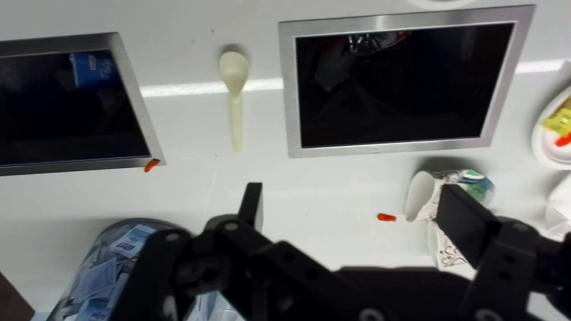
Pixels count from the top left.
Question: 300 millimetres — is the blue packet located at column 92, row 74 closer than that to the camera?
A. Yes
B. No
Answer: B

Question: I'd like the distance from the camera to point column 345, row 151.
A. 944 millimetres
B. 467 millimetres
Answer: B

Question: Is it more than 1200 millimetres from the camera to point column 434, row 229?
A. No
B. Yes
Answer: A

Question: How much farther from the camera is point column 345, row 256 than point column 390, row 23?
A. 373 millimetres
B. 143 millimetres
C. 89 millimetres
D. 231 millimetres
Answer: D

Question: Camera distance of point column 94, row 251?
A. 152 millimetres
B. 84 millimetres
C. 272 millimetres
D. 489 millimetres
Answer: D

